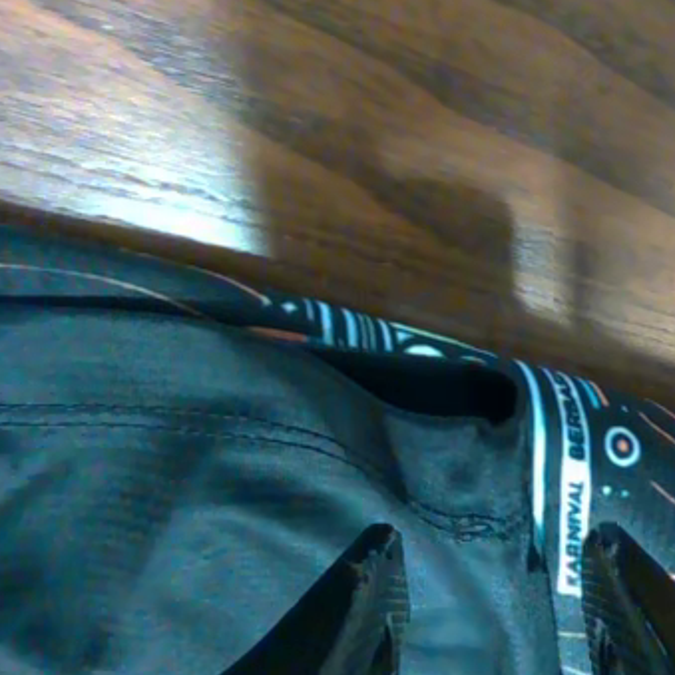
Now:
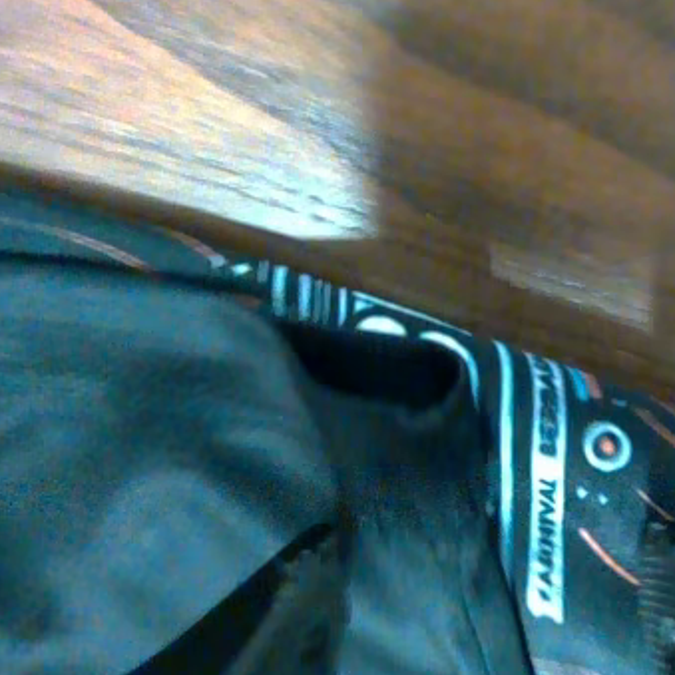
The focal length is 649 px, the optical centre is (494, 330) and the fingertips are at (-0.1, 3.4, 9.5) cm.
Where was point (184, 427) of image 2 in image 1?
[227, 454]
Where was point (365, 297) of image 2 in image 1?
[403, 328]
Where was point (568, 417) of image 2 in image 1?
[588, 423]
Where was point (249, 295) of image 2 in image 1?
[297, 331]
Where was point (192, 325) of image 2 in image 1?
[229, 359]
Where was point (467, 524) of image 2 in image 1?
[524, 520]
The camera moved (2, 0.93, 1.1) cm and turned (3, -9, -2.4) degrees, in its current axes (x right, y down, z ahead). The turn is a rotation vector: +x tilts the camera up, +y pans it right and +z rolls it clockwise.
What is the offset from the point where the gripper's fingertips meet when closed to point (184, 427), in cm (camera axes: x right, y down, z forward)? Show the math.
In image 1: (227, 454)
Lens distortion: small
With the camera's turn undone = (227, 454) rotated by (-3, 9, 2.4) degrees = (332, 474)
Disparity in x = 332 - 184 = 148 px
Pixels from centre = 332 - 494 = -162 px
Depth = (focal length * move right - pixels from centre * move ahead) / disparity = (649 * 2 - (-162) * 1.1) / 148 = (1298 - (-178.2)) / 148 = 1476.2 / 148 = 10.0 cm
Right of the camera = (x - centre x) * depth / focal length = (184 - 494) * 10.0 / 649 = -4.8 cm
Down from the camera = (y - centre y) * depth / focal length = (427 - 330) * 10.0 / 649 = 1.5 cm
From the fingertips = (right, down, depth) - fingertips = (-4.8, 1.5, 10.0) - (-0.1, 3.4, 9.5) = (-4.7, -1.9, 0.5) cm
Between the fingers? maybe
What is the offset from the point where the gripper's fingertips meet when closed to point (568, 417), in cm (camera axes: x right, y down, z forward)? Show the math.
In image 1: (588, 423)
Lens distortion: small
With the camera's turn undone = (588, 423) rotated by (-3, 9, 2.4) degrees = (692, 468)
Disparity in x = 692 - 568 = 124 px
Pixels from centre = 692 - 494 = 198 px
Depth = (focal length * move right - pixels from centre * move ahead) / disparity = (649 * 2 - 198 * 1.1) / 124 = (1298 - 217.8) / 124 = 1080.2 / 124 = 8.7 cm
Right of the camera = (x - centre x) * depth / focal length = (568 - 494) * 8.7 / 649 = 1.0 cm
Down from the camera = (y - centre y) * depth / focal length = (417 - 330) * 8.7 / 649 = 1.2 cm
From the fingertips = (right, down, depth) - fingertips = (1.0, 1.2, 8.7) - (-0.1, 3.4, 9.5) = (1.1, -2.2, -0.8) cm
Between the fingers? no
